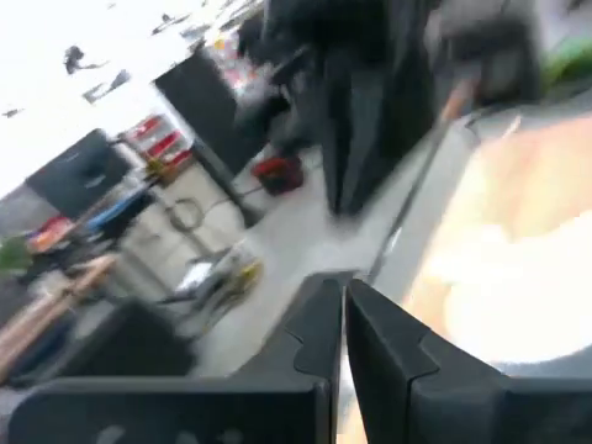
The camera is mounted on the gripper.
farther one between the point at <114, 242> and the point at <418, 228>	point at <114, 242>
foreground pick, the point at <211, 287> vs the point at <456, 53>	point at <456, 53>
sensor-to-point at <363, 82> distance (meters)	0.22
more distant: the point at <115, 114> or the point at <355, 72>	point at <115, 114>
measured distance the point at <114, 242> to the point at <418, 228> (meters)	2.14
